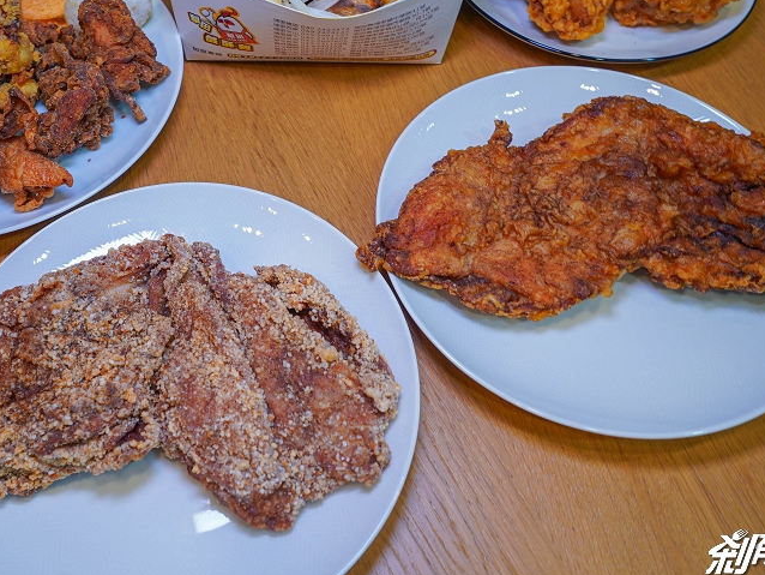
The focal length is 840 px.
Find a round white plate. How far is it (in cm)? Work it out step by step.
Location: (614, 334)
Edges: (409, 125), (754, 417)
Size in pixels = √((754 − 409)² + (417 − 125)²) = 452 px
Real size ≈ 21.8 cm
Depth = focal length × real size / size in pixels = 840 × 21.8 / 452 = 40.5 cm
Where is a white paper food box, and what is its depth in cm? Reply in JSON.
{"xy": [291, 28], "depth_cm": 48.0}
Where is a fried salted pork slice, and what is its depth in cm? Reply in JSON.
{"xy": [620, 213], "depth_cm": 41.3}
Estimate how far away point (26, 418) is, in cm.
37.4
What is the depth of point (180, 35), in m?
0.514
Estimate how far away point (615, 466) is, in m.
0.392
